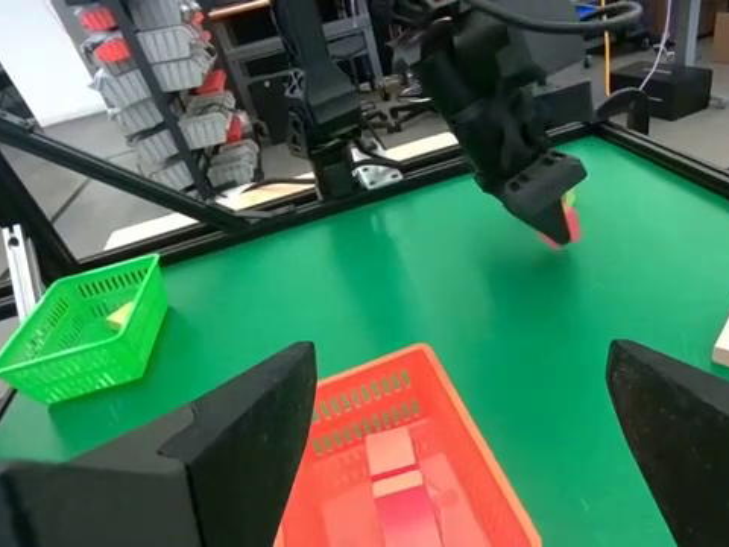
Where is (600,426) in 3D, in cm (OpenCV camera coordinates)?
(14.9, 9.6, 29.6)

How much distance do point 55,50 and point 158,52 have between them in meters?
2.458

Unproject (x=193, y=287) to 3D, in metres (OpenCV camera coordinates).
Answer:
(-0.188, 0.016, 0.564)

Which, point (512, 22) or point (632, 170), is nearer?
point (512, 22)

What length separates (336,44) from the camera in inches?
125.88

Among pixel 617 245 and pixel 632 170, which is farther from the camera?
pixel 632 170

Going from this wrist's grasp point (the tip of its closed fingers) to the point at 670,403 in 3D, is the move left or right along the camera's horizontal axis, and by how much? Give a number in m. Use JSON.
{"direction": "right", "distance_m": 0.031}

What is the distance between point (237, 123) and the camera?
2814 mm

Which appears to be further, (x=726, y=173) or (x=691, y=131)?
(x=691, y=131)

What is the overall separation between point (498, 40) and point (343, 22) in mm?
3214

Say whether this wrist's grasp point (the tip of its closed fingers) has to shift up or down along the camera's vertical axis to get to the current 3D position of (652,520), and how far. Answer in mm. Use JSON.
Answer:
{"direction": "down", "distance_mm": 112}

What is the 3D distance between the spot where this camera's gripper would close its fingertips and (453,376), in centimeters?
26.5

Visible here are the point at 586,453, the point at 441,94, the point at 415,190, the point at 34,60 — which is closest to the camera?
the point at 586,453

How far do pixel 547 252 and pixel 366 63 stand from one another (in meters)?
3.220

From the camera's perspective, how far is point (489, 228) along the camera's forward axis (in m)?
0.513

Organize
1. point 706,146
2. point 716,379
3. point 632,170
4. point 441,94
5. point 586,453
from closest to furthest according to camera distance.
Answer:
point 716,379, point 586,453, point 441,94, point 632,170, point 706,146

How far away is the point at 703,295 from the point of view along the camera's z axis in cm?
35.9

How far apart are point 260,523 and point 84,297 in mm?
536

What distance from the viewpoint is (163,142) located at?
7.394 feet

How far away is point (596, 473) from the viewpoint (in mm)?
274

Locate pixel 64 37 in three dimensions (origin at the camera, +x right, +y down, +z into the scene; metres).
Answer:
(-2.258, -1.789, 3.916)

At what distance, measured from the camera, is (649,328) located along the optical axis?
34.8cm

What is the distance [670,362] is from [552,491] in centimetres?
22.2

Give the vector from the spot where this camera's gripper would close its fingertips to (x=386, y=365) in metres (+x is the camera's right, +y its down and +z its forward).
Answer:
(-0.006, 0.040, 0.206)

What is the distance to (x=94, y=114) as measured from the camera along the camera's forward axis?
4398 mm

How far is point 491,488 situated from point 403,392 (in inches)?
3.87

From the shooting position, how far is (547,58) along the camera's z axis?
32.0cm
